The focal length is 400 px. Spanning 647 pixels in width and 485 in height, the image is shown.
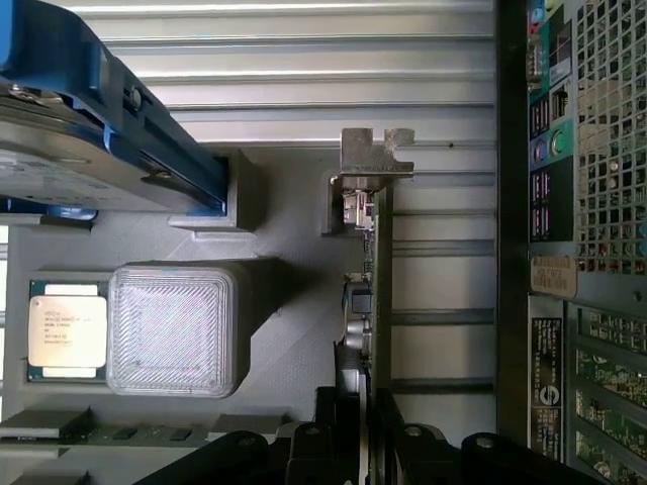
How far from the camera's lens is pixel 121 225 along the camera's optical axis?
0.736 ft

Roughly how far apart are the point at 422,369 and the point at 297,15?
22.0 centimetres

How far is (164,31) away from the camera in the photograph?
235 mm

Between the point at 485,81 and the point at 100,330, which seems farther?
the point at 485,81

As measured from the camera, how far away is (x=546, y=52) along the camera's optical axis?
19.1cm

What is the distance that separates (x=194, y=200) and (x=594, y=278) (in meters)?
0.170

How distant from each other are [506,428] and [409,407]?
0.168 ft

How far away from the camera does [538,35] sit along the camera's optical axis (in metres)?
0.197

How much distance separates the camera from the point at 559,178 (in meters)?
0.182

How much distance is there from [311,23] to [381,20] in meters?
0.041

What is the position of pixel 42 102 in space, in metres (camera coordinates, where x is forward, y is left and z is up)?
(0.081, 0.058, 0.030)

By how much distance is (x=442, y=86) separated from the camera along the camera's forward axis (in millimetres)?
231

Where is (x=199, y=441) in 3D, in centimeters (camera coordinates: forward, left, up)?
(20.5, 6.4, -10.1)

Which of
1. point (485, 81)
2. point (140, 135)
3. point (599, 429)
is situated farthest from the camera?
point (485, 81)

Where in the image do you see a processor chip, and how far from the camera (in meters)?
[65,328], 0.209 meters

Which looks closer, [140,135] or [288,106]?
[140,135]

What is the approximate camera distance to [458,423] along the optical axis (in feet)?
0.742

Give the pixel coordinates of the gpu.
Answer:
[376, 262]

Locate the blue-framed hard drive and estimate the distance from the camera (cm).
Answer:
(61,152), 10.6 cm

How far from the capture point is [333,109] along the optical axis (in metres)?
0.233
